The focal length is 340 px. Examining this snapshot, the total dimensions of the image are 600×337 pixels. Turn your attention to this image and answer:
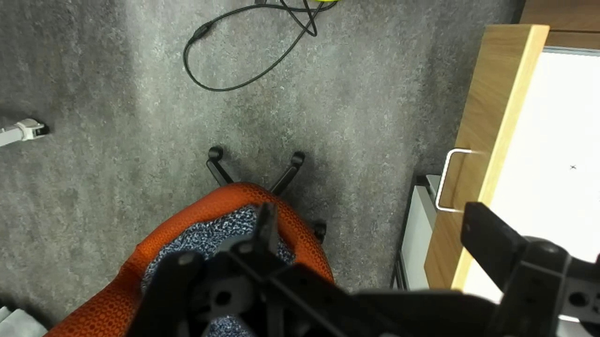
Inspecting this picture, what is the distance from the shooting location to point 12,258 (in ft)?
6.554

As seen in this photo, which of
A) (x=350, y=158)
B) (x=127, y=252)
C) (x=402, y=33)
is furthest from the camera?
(x=127, y=252)

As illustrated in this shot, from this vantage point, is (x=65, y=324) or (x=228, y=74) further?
(x=228, y=74)

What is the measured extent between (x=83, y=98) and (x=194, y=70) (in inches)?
21.68

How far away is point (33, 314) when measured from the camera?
2182 millimetres

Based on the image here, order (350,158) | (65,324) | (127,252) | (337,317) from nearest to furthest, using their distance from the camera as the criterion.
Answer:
1. (337,317)
2. (65,324)
3. (350,158)
4. (127,252)

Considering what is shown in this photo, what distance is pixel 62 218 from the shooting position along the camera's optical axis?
180.2 centimetres

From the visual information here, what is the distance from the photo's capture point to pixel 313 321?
0.080 m

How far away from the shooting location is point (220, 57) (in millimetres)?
1323

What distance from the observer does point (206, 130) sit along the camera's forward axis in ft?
4.820

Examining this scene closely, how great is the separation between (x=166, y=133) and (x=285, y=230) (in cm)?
82.9

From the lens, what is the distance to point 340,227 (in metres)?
1.564

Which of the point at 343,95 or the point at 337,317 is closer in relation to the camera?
the point at 337,317

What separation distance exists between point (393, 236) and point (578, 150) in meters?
1.068

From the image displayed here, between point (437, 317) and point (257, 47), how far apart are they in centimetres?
130.6

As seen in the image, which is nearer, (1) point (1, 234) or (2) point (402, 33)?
(2) point (402, 33)

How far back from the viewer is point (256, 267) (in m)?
0.104

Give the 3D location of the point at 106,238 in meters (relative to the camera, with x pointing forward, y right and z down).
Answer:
(1.814, -1.029, 0.367)

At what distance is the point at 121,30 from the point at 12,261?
1.602 meters

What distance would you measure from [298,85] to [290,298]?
1.281 m

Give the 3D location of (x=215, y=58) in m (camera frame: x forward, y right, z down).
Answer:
(1.327, -0.332, -0.427)

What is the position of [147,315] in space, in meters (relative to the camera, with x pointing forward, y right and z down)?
(0.085, -0.038, 0.037)

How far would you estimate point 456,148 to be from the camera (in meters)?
0.522
